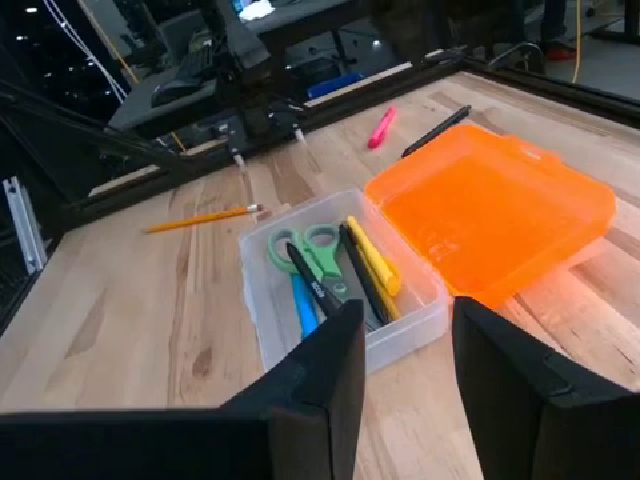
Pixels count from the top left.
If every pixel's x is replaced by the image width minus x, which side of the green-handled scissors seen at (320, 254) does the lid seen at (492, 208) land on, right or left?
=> Left
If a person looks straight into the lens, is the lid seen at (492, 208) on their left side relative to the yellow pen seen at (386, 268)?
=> Yes
